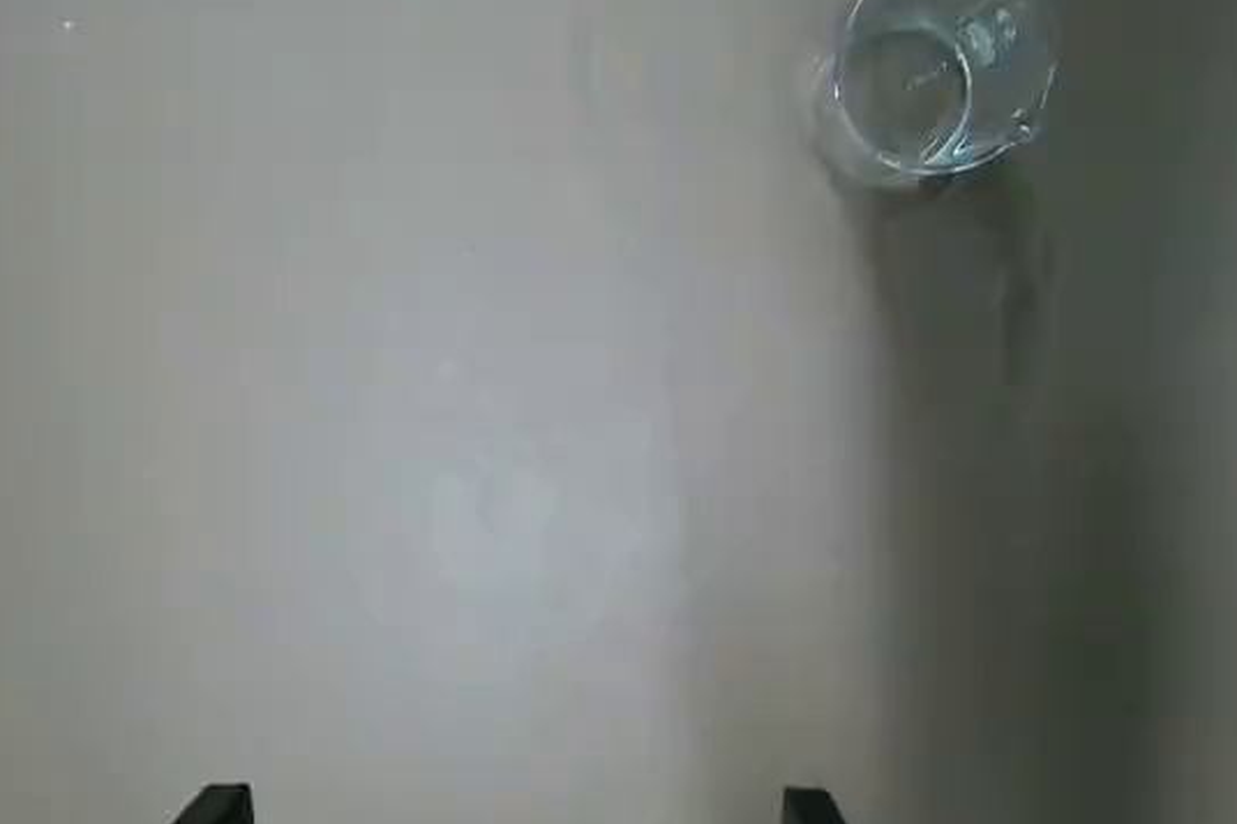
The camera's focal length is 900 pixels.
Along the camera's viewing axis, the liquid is 49 cm out.
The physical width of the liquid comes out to 7 cm.
